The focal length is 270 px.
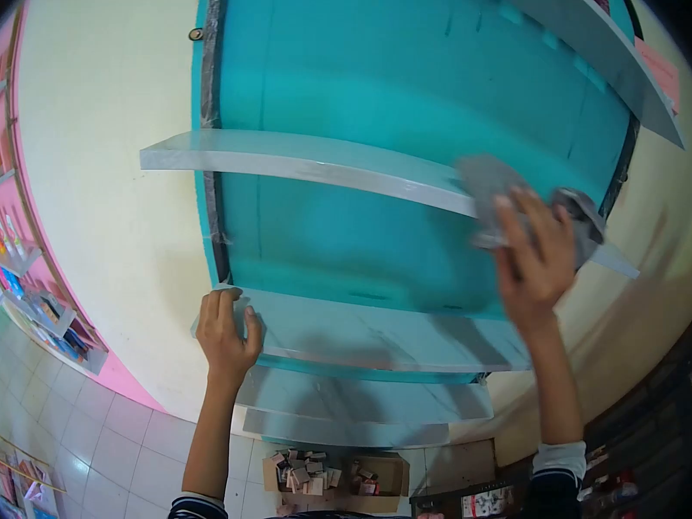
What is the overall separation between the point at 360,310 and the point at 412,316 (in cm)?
8.3

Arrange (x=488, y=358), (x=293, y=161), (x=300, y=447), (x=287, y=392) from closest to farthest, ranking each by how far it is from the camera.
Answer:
1. (x=293, y=161)
2. (x=488, y=358)
3. (x=287, y=392)
4. (x=300, y=447)

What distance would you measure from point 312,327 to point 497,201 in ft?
0.883

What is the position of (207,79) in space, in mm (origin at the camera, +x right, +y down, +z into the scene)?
(-141, -191, 204)

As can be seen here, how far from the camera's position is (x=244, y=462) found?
0.944 m

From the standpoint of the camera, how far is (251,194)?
1.028 feet

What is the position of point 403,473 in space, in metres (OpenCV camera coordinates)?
(0.304, 1.058, 0.990)

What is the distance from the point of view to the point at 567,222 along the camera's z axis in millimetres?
171

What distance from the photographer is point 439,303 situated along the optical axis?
42.7 centimetres

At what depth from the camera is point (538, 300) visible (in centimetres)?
17.3

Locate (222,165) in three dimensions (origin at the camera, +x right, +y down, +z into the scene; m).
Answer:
(-0.085, -0.067, 0.163)

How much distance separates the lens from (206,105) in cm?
22.2

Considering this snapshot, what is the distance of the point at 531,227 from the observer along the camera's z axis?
17.0 centimetres

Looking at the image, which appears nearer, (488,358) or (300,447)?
(488,358)

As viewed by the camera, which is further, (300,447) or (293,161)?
(300,447)

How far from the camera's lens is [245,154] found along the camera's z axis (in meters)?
0.166

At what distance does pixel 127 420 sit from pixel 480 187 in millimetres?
1754

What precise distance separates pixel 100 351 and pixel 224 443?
0.807 meters

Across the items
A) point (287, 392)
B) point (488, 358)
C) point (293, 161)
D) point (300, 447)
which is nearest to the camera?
point (293, 161)

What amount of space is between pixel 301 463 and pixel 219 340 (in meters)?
0.948

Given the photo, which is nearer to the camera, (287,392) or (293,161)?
(293,161)

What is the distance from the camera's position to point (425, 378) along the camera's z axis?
1.844 feet

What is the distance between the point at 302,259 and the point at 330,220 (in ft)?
0.253
